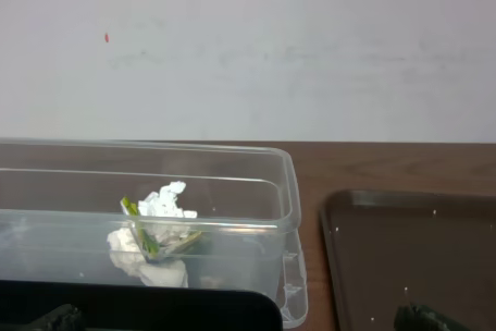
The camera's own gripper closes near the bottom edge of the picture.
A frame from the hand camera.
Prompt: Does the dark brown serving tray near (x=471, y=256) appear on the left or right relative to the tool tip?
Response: Right

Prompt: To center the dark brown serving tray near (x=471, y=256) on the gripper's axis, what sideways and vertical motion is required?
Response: 24.1 centimetres right / 14.5 centimetres down

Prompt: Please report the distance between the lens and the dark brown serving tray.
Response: Around 36.3 centimetres

